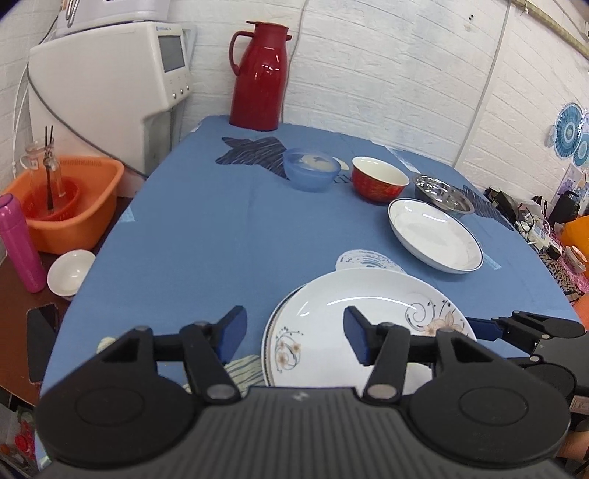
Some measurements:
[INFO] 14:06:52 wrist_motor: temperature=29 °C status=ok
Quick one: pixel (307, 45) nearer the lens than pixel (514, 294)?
no
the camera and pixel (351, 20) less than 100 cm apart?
yes
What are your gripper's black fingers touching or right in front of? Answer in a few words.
A white plate with flowers
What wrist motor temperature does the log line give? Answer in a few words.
29 °C
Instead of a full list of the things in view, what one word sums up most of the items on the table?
Tableware
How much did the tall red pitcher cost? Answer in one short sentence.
I can't tell the pitcher's price from a photo.
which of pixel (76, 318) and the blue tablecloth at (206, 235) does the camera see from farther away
the blue tablecloth at (206, 235)
